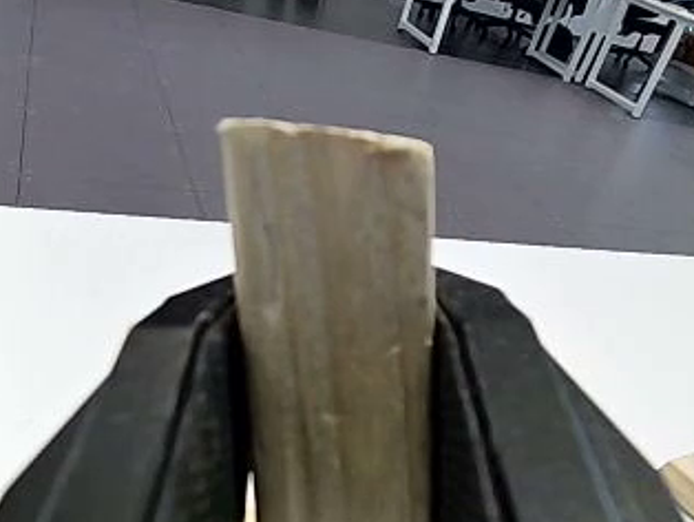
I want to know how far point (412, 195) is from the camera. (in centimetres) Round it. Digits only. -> 7
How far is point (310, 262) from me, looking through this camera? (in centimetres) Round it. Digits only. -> 7
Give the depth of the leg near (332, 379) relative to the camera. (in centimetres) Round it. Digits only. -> 8
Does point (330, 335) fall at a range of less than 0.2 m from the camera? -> yes
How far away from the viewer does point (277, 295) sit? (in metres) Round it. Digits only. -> 0.08
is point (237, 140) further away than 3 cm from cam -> yes
